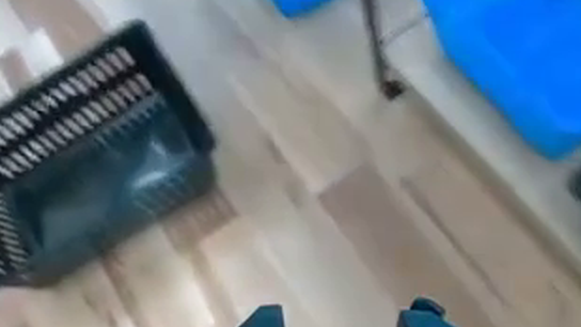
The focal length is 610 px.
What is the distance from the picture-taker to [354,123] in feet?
1.24

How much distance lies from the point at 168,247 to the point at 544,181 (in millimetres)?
213

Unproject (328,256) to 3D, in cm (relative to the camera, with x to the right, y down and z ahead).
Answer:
(2.1, 5.3, 34.3)

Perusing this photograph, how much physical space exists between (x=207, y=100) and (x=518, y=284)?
0.732ft

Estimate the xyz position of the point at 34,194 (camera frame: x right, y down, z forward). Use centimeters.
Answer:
(-17.1, 2.1, 40.5)

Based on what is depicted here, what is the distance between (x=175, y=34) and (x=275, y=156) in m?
0.13

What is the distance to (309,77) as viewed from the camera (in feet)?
1.31

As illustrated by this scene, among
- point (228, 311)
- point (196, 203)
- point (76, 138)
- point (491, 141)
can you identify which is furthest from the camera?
point (76, 138)

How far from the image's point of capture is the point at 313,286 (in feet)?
1.11

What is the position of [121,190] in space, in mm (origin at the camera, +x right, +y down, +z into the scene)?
(-109, 18, 390)

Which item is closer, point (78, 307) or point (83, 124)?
point (78, 307)

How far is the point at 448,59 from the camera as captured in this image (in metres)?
0.33

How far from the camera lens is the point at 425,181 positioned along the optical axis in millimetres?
351

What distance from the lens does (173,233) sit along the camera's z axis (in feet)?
1.22

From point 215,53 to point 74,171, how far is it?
124 mm

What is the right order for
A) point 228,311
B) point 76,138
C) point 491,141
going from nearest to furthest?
point 491,141 → point 228,311 → point 76,138

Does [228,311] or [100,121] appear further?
[100,121]

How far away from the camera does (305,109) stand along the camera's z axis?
389 mm

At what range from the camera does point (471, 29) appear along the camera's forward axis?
0.27m

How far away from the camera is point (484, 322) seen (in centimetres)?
31.0

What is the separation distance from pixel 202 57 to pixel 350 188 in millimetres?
145

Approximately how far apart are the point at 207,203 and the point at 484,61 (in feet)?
0.60

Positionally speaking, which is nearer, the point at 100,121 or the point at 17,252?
the point at 17,252
